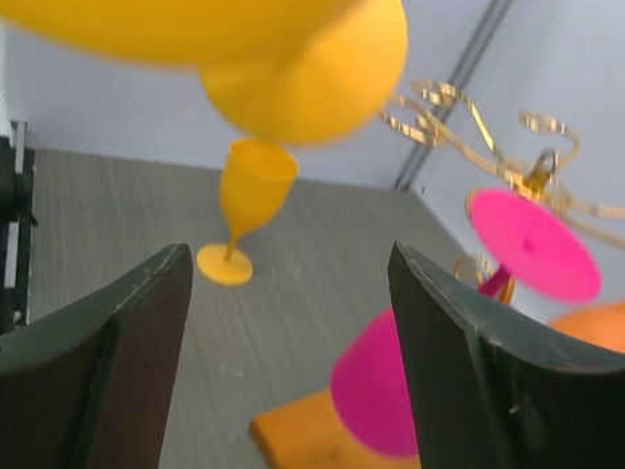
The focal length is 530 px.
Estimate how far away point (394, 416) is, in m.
0.310
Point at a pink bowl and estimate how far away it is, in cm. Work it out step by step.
Location: (367, 379)
Opposite edges: (359, 336), (380, 452)
Span in pixels = √((380 - 359)² + (452 - 336)²) = 118 px
Physical span ≈ 7.2 cm
Depth = focal length · physical span / span in pixels = 530 · 7.2 / 118 = 32.3 cm
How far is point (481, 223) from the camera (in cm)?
26.2
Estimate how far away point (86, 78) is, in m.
0.780
